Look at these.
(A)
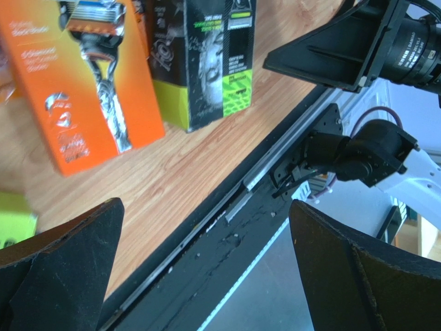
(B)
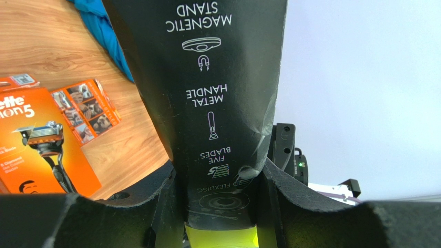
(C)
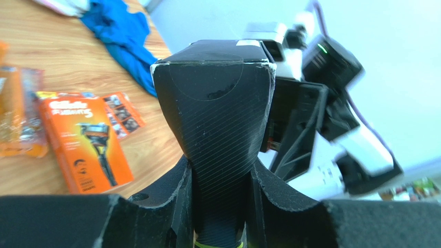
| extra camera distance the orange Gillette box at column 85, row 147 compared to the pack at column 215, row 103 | 29 centimeters |
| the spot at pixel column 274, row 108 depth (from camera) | 27 centimeters |
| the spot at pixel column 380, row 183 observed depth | 44 centimeters |
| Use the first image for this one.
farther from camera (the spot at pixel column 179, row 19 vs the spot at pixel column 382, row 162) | the spot at pixel column 382, row 162 |
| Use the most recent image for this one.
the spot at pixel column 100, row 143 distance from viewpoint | 40 centimeters |
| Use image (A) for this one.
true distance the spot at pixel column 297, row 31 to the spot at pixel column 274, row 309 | 48 centimeters |
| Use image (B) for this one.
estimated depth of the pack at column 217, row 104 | 8 centimeters |
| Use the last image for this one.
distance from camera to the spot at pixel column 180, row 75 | 8 centimeters |
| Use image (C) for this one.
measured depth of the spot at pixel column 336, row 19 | 69 centimeters |
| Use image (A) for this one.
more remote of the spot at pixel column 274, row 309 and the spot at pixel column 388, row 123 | the spot at pixel column 274, row 309 |
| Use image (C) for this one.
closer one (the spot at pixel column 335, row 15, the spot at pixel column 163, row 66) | the spot at pixel column 163, row 66 |
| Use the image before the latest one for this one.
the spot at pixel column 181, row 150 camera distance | 8 centimeters |
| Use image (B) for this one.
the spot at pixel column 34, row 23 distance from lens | 39 centimeters |
